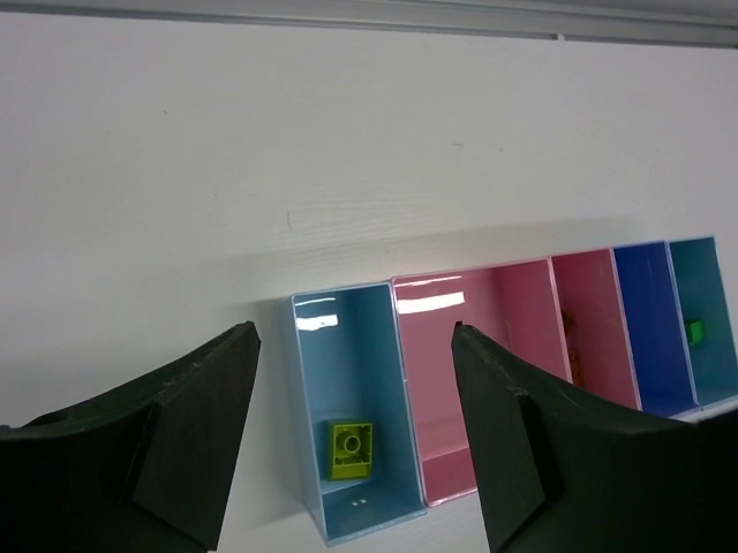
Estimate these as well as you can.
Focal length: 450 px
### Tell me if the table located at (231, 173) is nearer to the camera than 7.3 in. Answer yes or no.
no

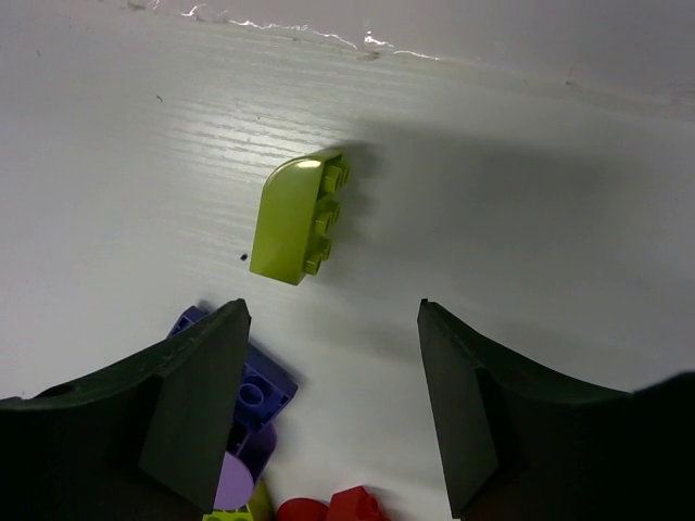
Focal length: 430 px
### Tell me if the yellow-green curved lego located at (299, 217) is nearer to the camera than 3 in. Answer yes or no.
no

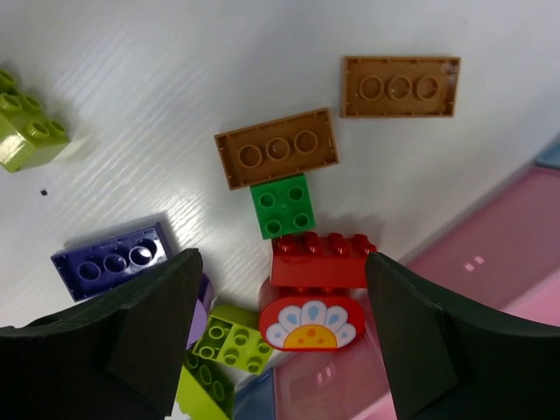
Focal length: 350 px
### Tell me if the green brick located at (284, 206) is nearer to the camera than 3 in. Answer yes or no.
no

